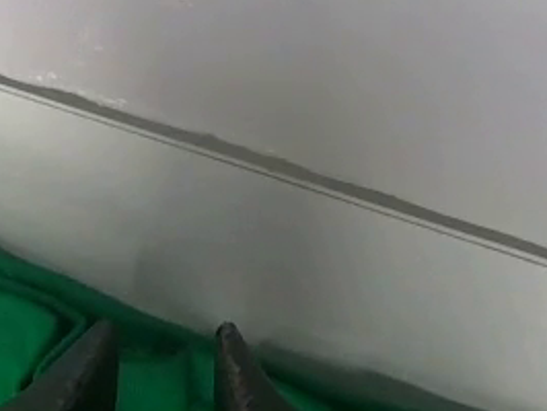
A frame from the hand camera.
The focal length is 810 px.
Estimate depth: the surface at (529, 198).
The z-distance from the camera to the surface at (529, 198) is 122 millimeters.
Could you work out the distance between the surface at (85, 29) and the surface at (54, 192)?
The distance of the surface at (85, 29) from the surface at (54, 192) is about 37 millimeters.
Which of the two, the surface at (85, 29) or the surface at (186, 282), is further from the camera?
Of the surface at (85, 29) and the surface at (186, 282), the more distant from the viewpoint is the surface at (186, 282).
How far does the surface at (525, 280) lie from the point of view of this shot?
From the look of it, the surface at (525, 280) is 133 millimeters from the camera.
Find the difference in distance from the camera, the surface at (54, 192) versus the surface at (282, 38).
The camera's distance to the surface at (54, 192) is greater than its distance to the surface at (282, 38) by 31 millimeters.
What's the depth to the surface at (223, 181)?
The depth of the surface at (223, 181) is 144 millimeters.
